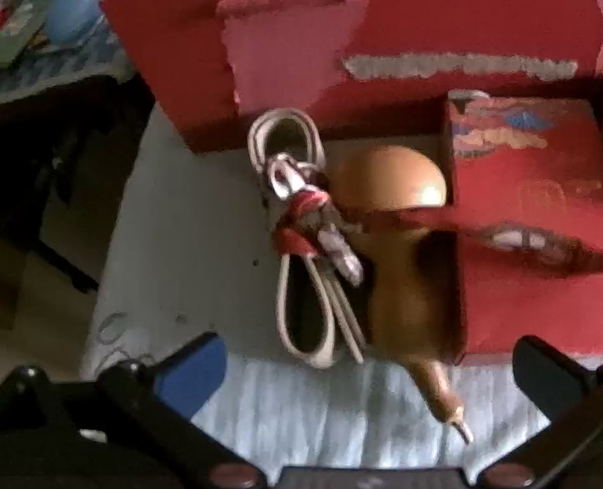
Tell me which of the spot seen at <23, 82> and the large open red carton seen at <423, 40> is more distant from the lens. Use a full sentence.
Of the pair the spot seen at <23, 82> and the large open red carton seen at <423, 40>, the one farther out is the spot seen at <23, 82>.
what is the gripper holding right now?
nothing, it's empty
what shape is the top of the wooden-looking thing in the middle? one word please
round
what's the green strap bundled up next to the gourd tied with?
the bundled strap is actually cream or off-white, not green, and it's tied with something red and shiny.
